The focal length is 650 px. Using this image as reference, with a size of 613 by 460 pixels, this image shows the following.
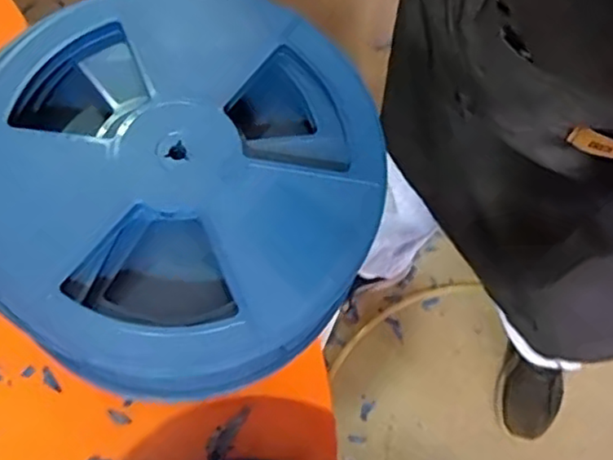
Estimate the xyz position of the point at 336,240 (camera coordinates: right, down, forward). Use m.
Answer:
(0.022, 0.007, 0.493)

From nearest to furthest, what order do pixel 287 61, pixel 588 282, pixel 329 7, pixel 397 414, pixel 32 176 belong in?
1. pixel 32 176
2. pixel 287 61
3. pixel 588 282
4. pixel 397 414
5. pixel 329 7

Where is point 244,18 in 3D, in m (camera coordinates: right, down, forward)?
(-0.054, -0.183, 0.549)

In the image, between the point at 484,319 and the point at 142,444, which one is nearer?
the point at 142,444

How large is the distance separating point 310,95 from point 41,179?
227mm

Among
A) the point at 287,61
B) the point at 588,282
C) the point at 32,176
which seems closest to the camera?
the point at 32,176

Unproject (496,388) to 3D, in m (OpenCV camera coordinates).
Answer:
(0.317, 0.264, 1.125)

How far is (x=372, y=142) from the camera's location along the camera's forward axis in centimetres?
52.0

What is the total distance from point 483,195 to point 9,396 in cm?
48.9

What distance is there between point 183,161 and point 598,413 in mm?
943

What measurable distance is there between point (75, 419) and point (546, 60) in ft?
1.644

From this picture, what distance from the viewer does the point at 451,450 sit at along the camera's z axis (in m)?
1.087

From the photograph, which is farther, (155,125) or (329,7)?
(329,7)

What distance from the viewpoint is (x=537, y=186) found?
0.600m

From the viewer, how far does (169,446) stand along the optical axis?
1.961 ft

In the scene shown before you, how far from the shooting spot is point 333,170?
0.513m

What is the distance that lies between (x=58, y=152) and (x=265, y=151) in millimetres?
163

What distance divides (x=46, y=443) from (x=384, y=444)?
635mm

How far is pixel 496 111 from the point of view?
1.565 ft

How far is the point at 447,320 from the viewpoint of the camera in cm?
115.0

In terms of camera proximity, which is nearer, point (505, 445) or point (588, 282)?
point (588, 282)

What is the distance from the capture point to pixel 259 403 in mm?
613

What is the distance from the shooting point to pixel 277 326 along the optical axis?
0.464 metres
